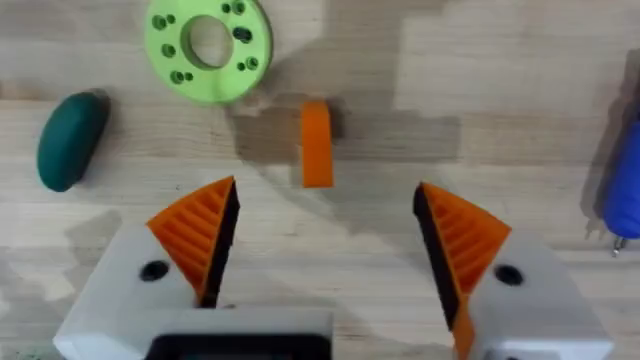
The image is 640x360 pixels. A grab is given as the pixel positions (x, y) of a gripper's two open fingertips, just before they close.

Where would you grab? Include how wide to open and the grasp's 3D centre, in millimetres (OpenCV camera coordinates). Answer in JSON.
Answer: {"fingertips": [[286, 145], [345, 143]], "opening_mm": 41, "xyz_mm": [-6, -21, 252]}

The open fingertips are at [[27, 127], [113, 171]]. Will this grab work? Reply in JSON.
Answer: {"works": true}

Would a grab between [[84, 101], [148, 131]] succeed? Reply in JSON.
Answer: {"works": false, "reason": "finger_hits_object"}

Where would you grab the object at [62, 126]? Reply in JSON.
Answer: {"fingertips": [[44, 121], [108, 153]]}

